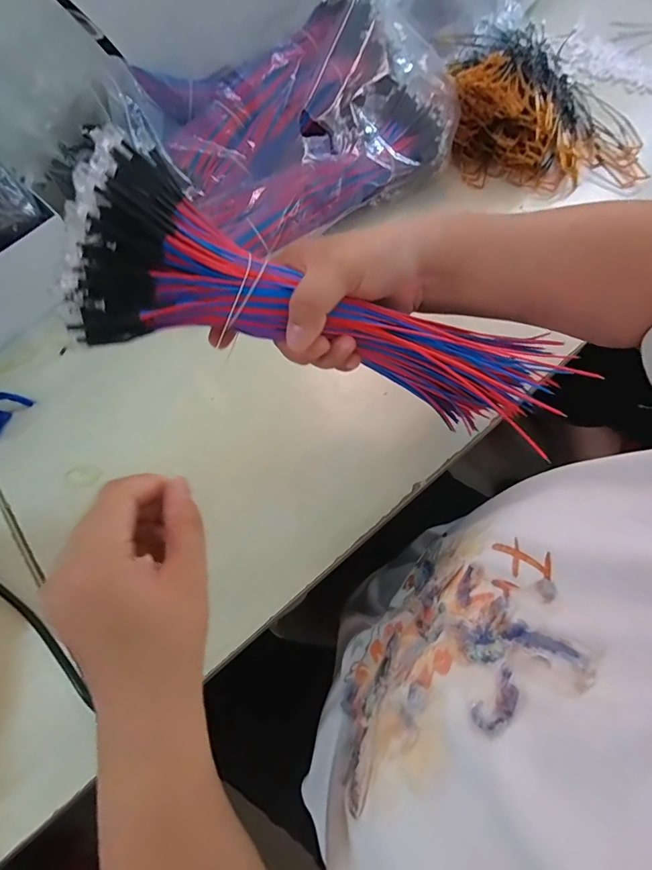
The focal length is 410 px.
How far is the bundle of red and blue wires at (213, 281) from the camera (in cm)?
24.8
